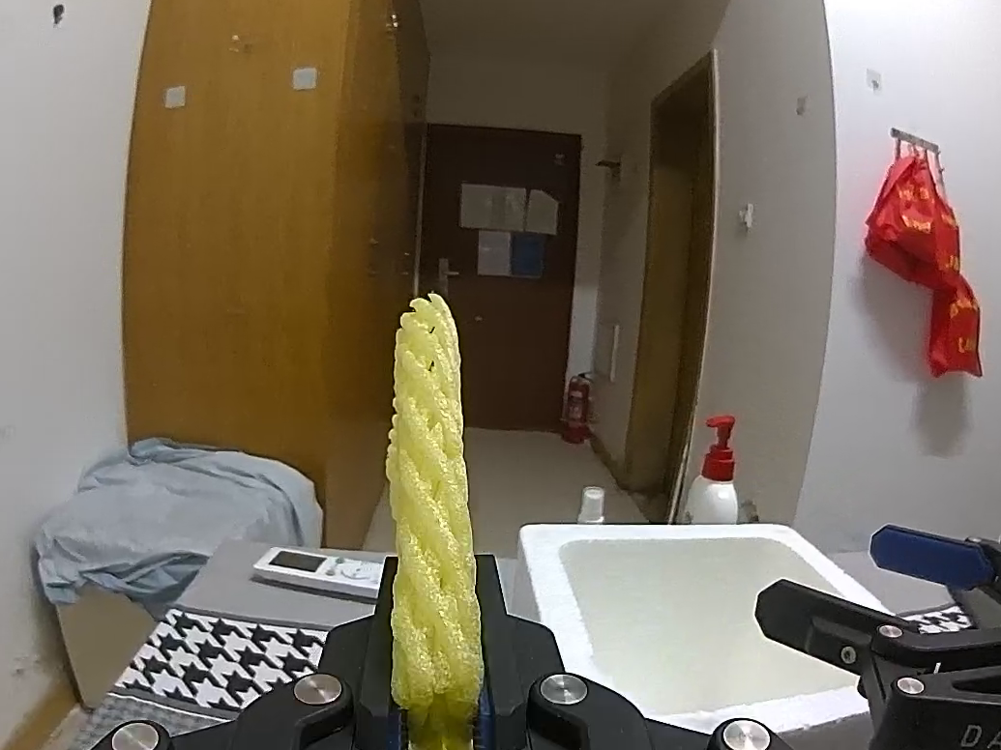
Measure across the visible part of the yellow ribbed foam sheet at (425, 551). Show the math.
Real size ≈ 1.1 cm
Endpoints: (396, 552), (472, 550)
Apparent size = sqrt((472 - 396)^2 + (552 - 550)^2) = 76 px
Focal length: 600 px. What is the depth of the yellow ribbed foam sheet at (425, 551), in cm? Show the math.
Depth = focal length * real size / apparent size = 600 * 1.1 / 76 = 8.7 cm
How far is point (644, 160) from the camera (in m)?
2.821
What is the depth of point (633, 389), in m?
2.930
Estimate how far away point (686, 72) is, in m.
2.114
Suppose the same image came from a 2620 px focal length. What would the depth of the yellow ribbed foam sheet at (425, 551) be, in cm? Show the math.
Depth = focal length * real size / apparent size = 2620 * 1.1 / 76 = 37.9 cm
